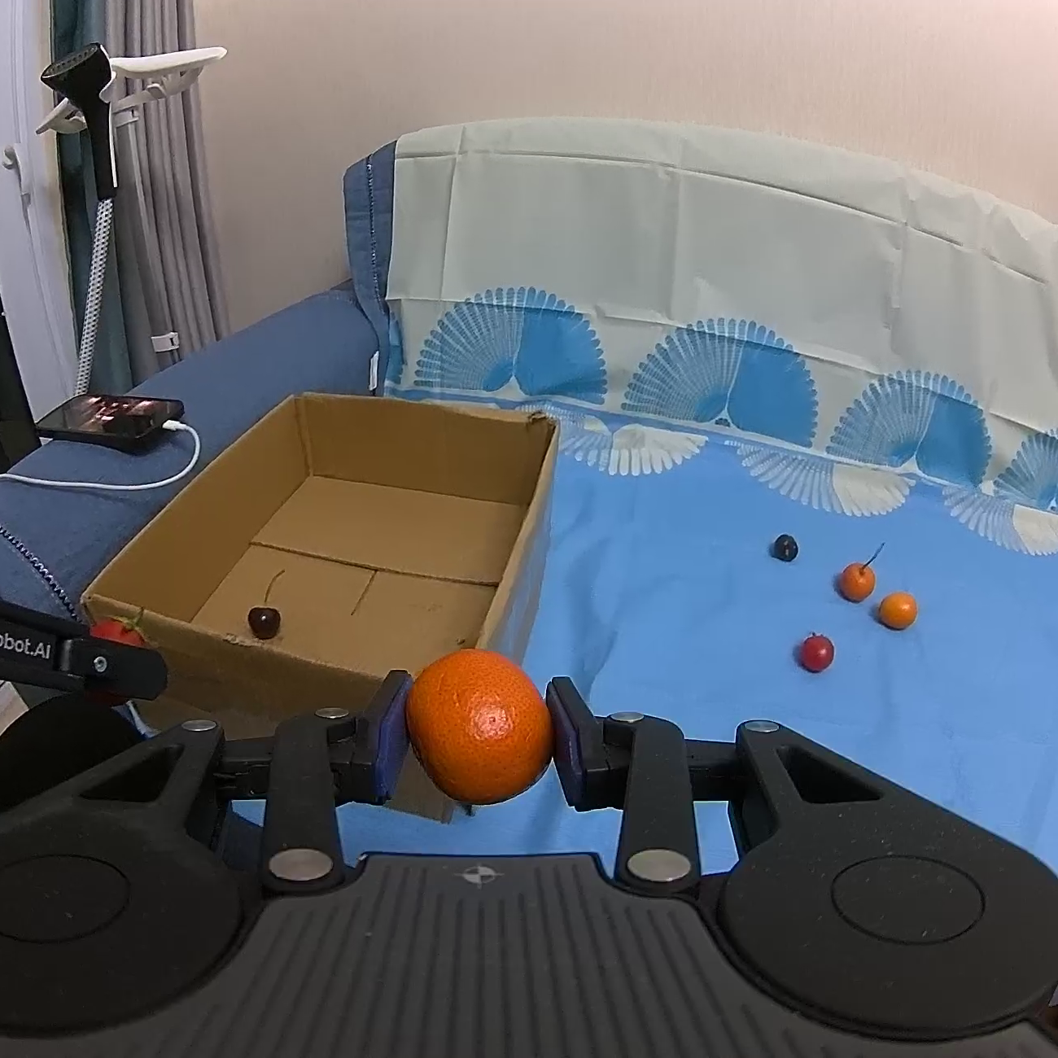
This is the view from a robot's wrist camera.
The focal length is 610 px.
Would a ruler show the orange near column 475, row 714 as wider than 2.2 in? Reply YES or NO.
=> NO
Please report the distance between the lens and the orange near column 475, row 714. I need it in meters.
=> 0.116 m
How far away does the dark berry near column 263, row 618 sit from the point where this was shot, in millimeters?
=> 454 mm
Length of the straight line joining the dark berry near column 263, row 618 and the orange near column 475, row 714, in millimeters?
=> 379 mm
